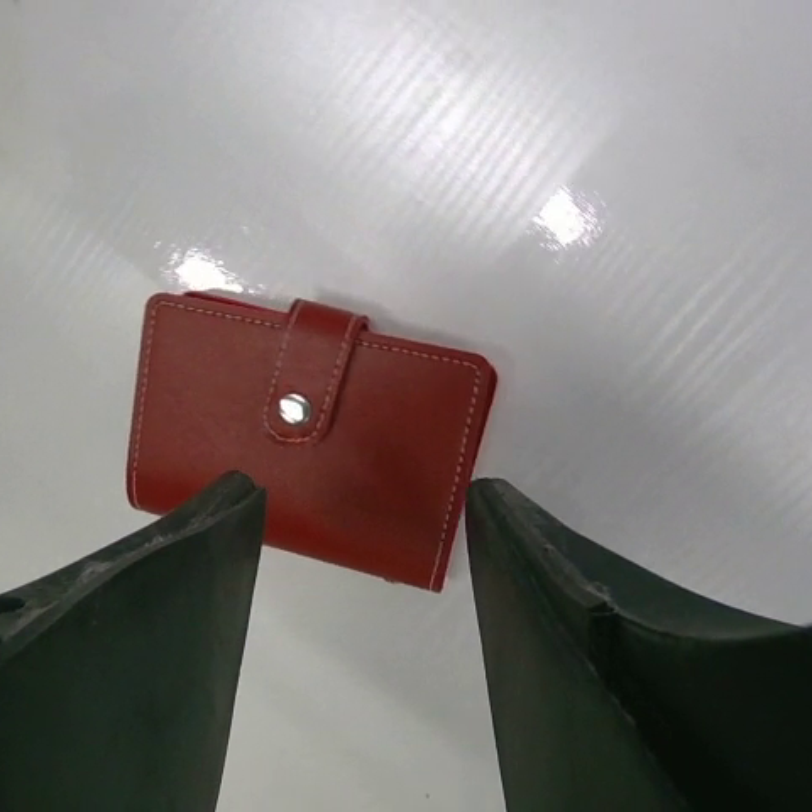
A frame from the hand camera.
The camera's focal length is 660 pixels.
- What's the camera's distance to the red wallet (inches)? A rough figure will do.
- Approx. 8 inches.
